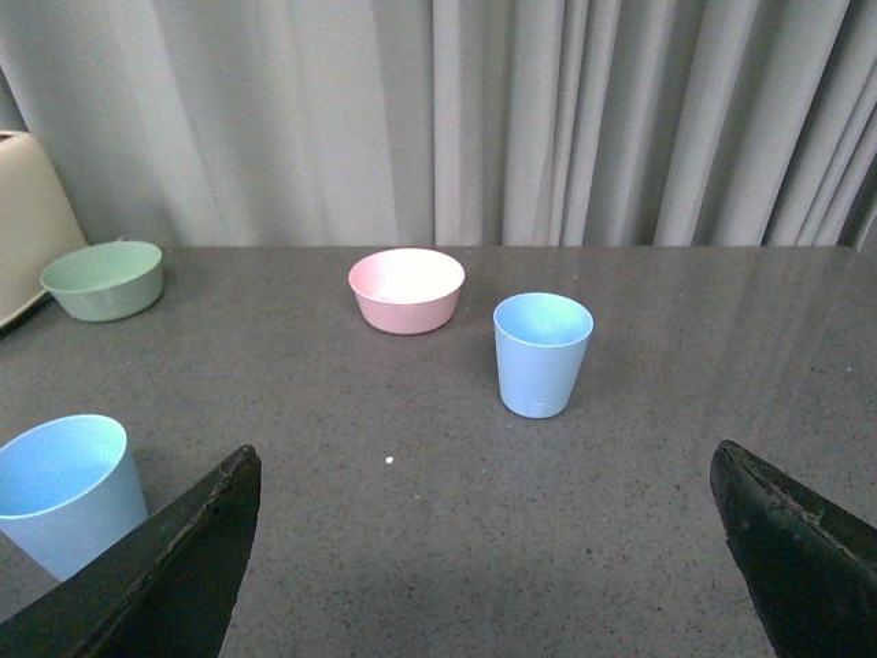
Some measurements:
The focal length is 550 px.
How far are the tips of the gripper jaws from the cup at <543, 329>? I need it in mm. Answer in JSON. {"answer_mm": 383}
